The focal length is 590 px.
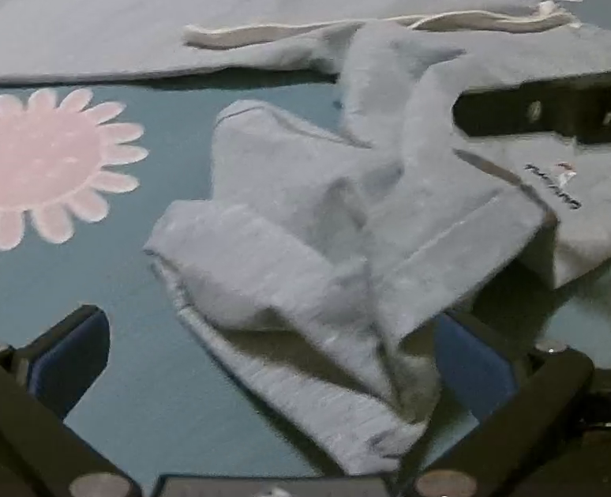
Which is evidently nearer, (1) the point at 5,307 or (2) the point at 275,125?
(1) the point at 5,307

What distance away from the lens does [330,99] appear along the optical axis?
388mm

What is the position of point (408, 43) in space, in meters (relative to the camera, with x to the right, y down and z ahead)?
(0.070, -0.135, 0.373)

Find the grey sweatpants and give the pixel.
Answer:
[358, 242]

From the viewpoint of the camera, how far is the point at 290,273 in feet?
0.749

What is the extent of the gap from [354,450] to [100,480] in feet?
0.535

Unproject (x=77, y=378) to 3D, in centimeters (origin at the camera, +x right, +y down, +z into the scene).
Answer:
(-4.8, 2.9, 11.7)

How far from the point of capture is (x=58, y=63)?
0.368 metres

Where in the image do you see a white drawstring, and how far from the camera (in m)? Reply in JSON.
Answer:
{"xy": [275, 33], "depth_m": 0.413}

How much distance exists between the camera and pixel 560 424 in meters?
0.081

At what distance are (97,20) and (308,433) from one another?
348 millimetres

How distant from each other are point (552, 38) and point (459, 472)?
476 millimetres

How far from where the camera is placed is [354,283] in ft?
0.712

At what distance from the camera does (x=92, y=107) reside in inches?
13.83

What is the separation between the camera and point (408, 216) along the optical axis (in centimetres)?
22.1

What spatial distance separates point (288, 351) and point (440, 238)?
0.247 ft

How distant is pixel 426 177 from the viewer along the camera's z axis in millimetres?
231

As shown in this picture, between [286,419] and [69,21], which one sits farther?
[69,21]

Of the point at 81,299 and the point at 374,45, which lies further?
the point at 374,45
